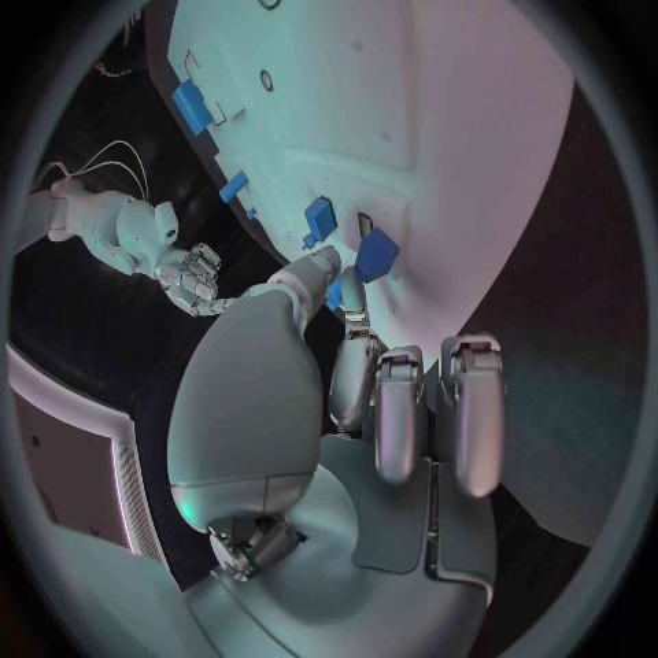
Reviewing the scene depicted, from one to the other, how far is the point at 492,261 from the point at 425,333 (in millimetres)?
94

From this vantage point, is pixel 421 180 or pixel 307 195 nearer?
pixel 421 180

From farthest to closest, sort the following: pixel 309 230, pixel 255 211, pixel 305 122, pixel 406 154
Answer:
pixel 255 211 > pixel 309 230 > pixel 305 122 > pixel 406 154

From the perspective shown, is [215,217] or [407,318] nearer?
[407,318]

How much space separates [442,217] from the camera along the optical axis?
7.4cm

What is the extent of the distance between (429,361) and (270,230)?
0.30 meters

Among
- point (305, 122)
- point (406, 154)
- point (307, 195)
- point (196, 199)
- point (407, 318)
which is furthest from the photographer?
point (196, 199)

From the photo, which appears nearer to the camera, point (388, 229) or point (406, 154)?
point (406, 154)

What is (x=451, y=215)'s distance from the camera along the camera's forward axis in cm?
6.9

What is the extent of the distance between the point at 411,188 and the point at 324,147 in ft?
0.17

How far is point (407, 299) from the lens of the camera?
14.2cm

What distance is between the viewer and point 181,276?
224mm

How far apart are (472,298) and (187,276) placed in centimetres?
32.6

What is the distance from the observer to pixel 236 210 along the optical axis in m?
0.47

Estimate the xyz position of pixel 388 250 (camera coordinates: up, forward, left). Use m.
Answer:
(0.036, 0.098, -0.032)

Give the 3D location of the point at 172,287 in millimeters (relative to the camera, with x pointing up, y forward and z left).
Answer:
(58, 246, 267)

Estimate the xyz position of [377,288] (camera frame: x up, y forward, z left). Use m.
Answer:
(0.031, 0.168, -0.043)

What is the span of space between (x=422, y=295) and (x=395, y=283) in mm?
24

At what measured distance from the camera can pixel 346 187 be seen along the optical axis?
3.87 inches

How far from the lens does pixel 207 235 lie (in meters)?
0.75

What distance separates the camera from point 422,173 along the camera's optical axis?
0.07 metres

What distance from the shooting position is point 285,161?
0.436 ft
